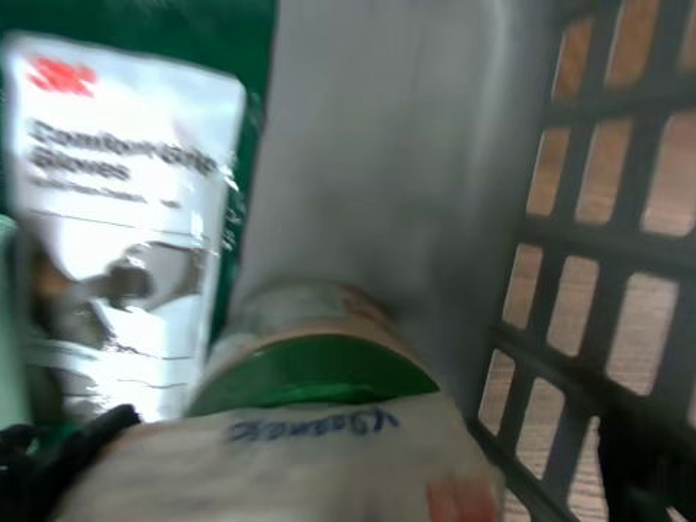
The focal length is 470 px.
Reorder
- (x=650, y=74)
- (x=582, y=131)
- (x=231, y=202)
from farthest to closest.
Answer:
(x=231, y=202)
(x=582, y=131)
(x=650, y=74)

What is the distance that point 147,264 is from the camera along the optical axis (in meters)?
0.143

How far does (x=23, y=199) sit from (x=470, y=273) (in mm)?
138

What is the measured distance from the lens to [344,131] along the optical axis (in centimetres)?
14.9

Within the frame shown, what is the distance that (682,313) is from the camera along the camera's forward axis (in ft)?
0.302

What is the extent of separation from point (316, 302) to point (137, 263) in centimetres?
5.6

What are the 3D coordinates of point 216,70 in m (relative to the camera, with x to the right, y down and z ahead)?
(-0.038, -0.056, 0.139)

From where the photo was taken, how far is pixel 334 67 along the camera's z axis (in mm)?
146

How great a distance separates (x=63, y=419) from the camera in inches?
5.82

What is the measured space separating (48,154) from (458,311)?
0.441 ft

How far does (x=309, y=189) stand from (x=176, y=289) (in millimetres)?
51

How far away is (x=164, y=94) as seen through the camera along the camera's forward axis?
137 mm

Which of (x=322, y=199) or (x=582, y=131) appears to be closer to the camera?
(x=582, y=131)

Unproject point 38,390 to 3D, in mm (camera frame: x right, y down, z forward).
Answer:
(-93, 39, 146)

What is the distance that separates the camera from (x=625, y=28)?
0.113 metres

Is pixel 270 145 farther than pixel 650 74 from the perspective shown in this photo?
Yes

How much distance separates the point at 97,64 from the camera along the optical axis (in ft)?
0.437
